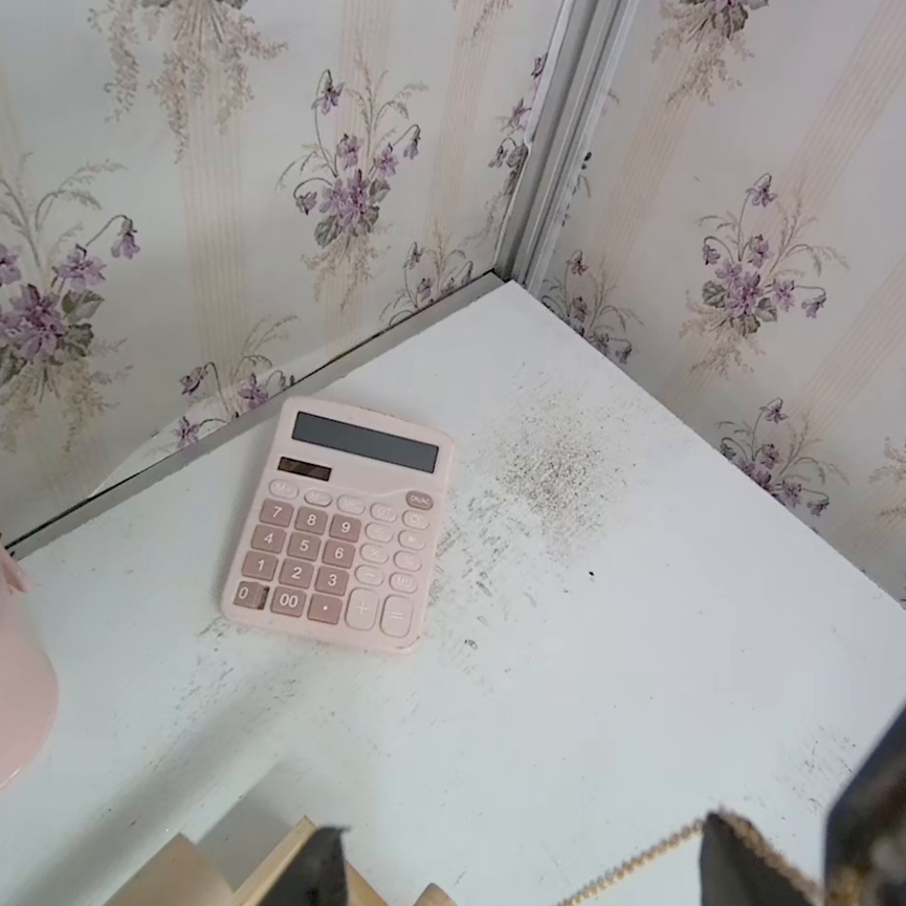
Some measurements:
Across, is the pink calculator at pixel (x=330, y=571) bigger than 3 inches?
Yes.

